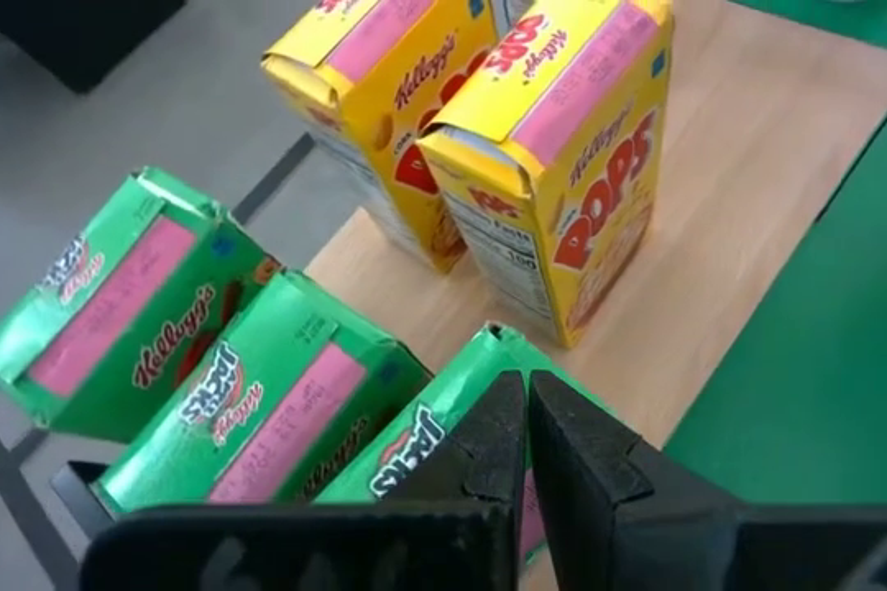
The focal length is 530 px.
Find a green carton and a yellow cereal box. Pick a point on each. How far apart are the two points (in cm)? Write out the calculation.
Green carton: at (99, 343), depth ≈ 14.3 cm
Yellow cereal box: at (541, 142), depth ≈ 13.6 cm
Offset across the image ≈ 13.0 cm
Depth offset = 14.3 − 13.6 = 0.7 cm
Distance = √(offset across the image² + depth offset²) = √(13.0² + 0.7²) = 13.0 cm
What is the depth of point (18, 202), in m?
1.89
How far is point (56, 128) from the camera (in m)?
2.00
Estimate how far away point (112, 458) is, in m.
1.39
